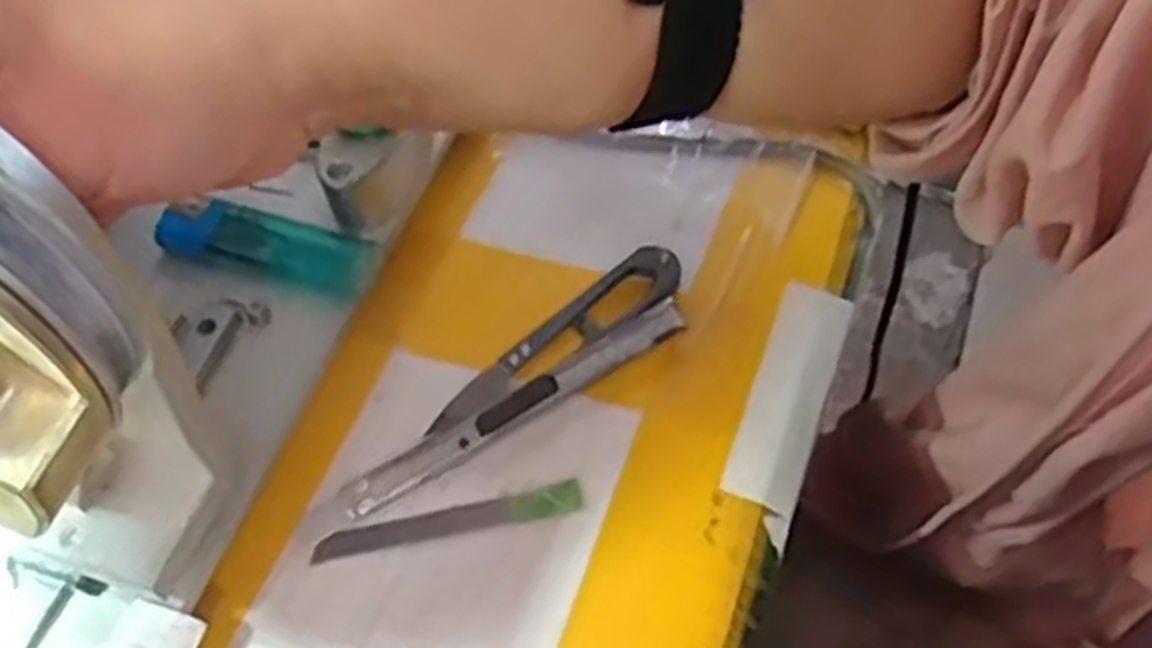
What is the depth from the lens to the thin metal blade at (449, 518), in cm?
32.6
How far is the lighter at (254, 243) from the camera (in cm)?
36.2
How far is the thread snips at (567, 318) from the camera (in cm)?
35.7
